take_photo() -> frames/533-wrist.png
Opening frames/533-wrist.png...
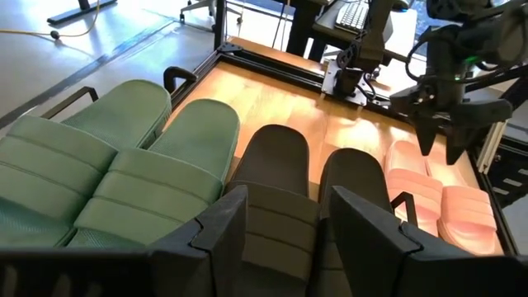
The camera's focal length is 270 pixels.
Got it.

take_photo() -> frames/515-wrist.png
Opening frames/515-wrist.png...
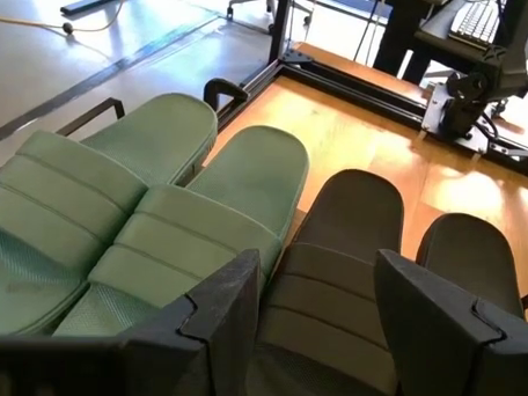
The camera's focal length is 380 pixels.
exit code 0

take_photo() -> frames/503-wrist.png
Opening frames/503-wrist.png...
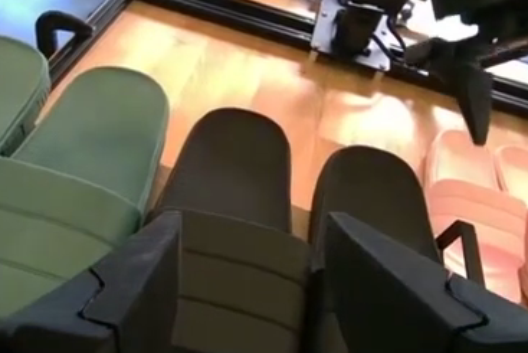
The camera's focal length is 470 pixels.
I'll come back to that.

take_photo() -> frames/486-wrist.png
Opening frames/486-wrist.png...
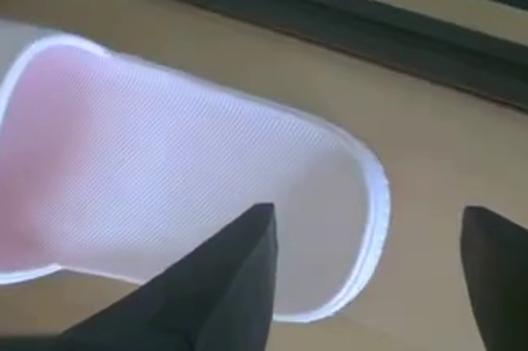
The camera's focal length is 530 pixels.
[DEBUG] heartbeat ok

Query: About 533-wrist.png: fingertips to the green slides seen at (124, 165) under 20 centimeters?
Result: yes
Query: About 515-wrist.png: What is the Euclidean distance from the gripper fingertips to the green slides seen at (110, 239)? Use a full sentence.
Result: The gap from the gripper tips to the green slides seen at (110, 239) is around 14.9 centimeters.
